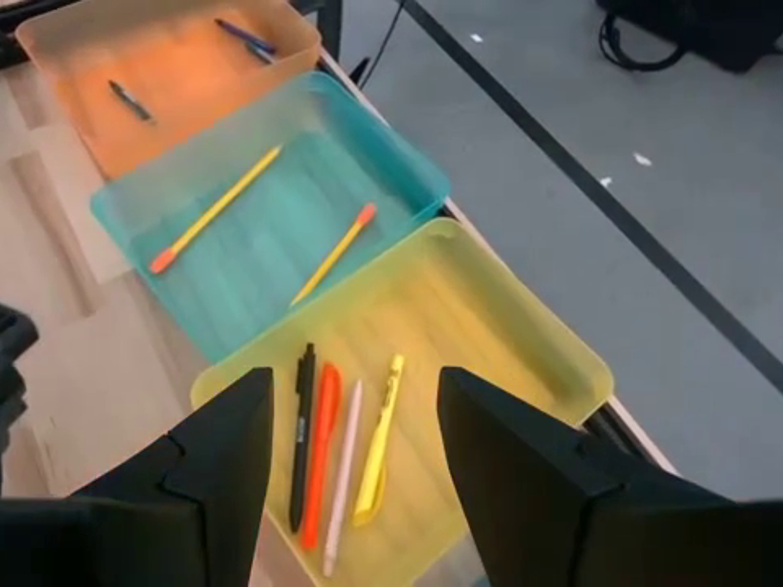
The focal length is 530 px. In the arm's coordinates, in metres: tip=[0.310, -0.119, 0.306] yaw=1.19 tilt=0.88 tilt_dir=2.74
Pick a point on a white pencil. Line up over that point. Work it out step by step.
White pencil: pixel (356, 397)
Going straight down, the gripper lands at: (321, 537)
Offset right in the image ~ 0.029 m
Offset up in the image ~ 0.104 m
Image right, in the arm's axes = (cos(yaw), sin(yaw)) = (cos(1.19), sin(1.19)) = (0.372, 0.928)
Image up, in the arm's axes = (-sin(yaw), cos(yaw)) = (-0.928, 0.372)
Move = offset right * image right + offset up * image up = 0.029 * (0.372, 0.928) + 0.104 * (-0.928, 0.372) = (-0.086, 0.066) m
New position = tip + move = (0.310, -0.119) + (-0.086, 0.066) = (0.224, -0.053) m
Distance to move = sqrt((-0.086)**2 + 0.066**2) = 0.108 m
Already lined up (within 0.02 m)? 0.108 >= 0.02, so no
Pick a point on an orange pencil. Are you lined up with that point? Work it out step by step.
Orange pencil: pixel (330, 375)
Going straight down, the gripper lands at: (321, 537)
Offset right in the image ~ 0.008 m
Offset up in the image ~ 0.121 m
Image right, in the arm's axes = (cos(yaw), sin(yaw)) = (cos(1.19), sin(1.19)) = (0.372, 0.928)
Image up, in the arm's axes = (-sin(yaw), cos(yaw)) = (-0.928, 0.372)
Move = offset right * image right + offset up * image up = 0.008 * (0.372, 0.928) + 0.121 * (-0.928, 0.372) = (-0.109, 0.052) m
New position = tip + move = (0.310, -0.119) + (-0.109, 0.052) = (0.201, -0.067) m
Distance to move = sqrt((-0.109)**2 + 0.052**2) = 0.121 m
Lined up (within 0.02 m)? 0.121 >= 0.02, so no
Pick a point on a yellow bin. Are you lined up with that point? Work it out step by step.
Yellow bin: pixel (436, 304)
Going straight down, the gripper lands at: (321, 537)
Offset right in the image ~ 0.105 m
Offset up in the image ~ 0.194 m
Image right, in the arm's axes = (cos(yaw), sin(yaw)) = (cos(1.19), sin(1.19)) = (0.372, 0.928)
Image up, in the arm's axes = (-sin(yaw), cos(yaw)) = (-0.928, 0.372)
Move = offset right * image right + offset up * image up = 0.105 * (0.372, 0.928) + 0.194 * (-0.928, 0.372) = (-0.141, 0.170) m
New position = tip + move = (0.310, -0.119) + (-0.141, 0.170) = (0.169, 0.051) m
Distance to move = sqrt((-0.141)**2 + 0.170**2) = 0.221 m
Lined up (within 0.02 m)? 0.221 >= 0.02, so no
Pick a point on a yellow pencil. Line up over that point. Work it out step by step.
Yellow pencil: pixel (167, 255)
Going straight down, the gripper lands at: (321, 537)
Offset right in the image ~ -0.140 m
Offset up in the image ~ 0.235 m
Image right, in the arm's axes = (cos(yaw), sin(yaw)) = (cos(1.19), sin(1.19)) = (0.372, 0.928)
Image up, in the arm's axes = (-sin(yaw), cos(yaw)) = (-0.928, 0.372)
Move = offset right * image right + offset up * image up = -0.140 * (0.372, 0.928) + 0.235 * (-0.928, 0.372) = (-0.270, -0.043) m
New position = tip + move = (0.310, -0.119) + (-0.270, -0.043) = (0.040, -0.162) m
Distance to move = sqrt((-0.270)**2 + (-0.043)**2) = 0.273 m
Already lined up (within 0.02 m)? 0.273 >= 0.02, so no
